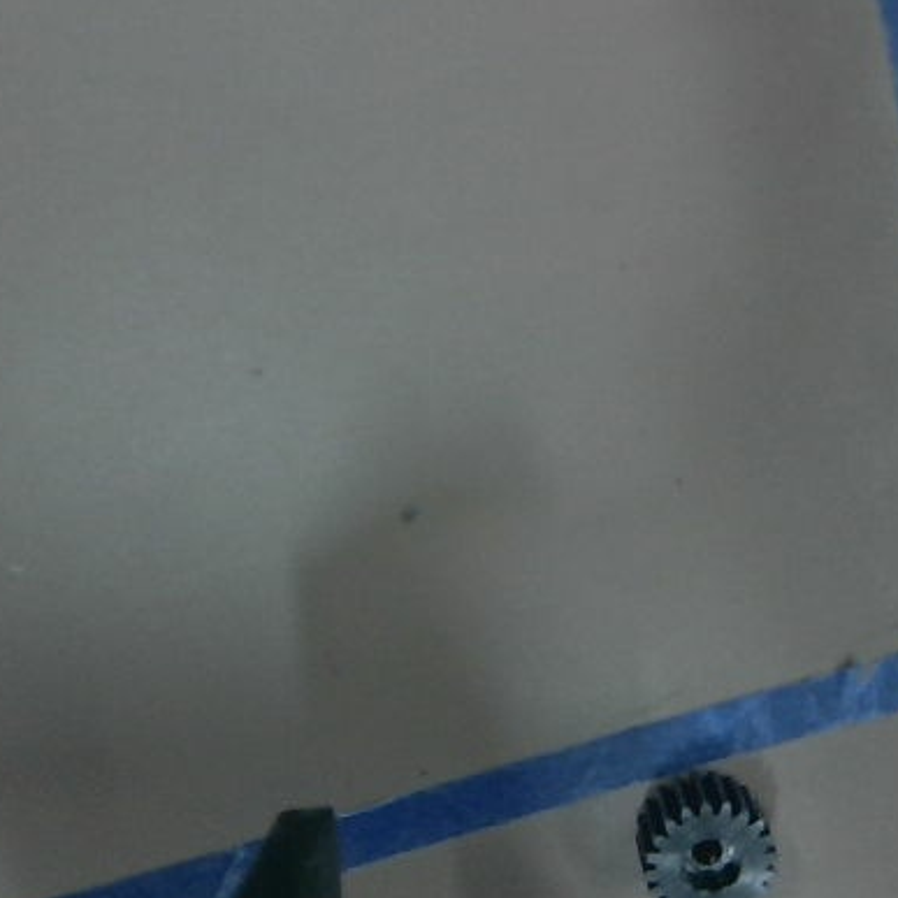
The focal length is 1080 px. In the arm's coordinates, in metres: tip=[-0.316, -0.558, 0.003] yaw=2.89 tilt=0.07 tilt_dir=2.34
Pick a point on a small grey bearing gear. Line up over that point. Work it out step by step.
Small grey bearing gear: pixel (706, 848)
Going straight down, the gripper lands at: (633, 769)
Error right in the image ~ 0.011 m
Error up in the image ~ -0.012 m
Image right, in the arm's axes = (cos(yaw), sin(yaw)) = (cos(2.89), sin(2.89)) = (-0.969, 0.249)
Image up, in the arm's axes = (-sin(yaw), cos(yaw)) = (-0.249, -0.969)
Move = error right * image right + error up * image up = 0.011 * (-0.969, 0.249) + (-0.012) * (-0.249, -0.969) = (-0.008, 0.014) m
Goal = tip + move = (-0.316, -0.558) + (-0.008, 0.014) = (-0.324, -0.544) m
Distance to move = sqrt((-0.008)**2 + 0.014**2) = 0.016 m
Lined up to begin with (within 0.02 m)? 0.016 < 0.02, so yes
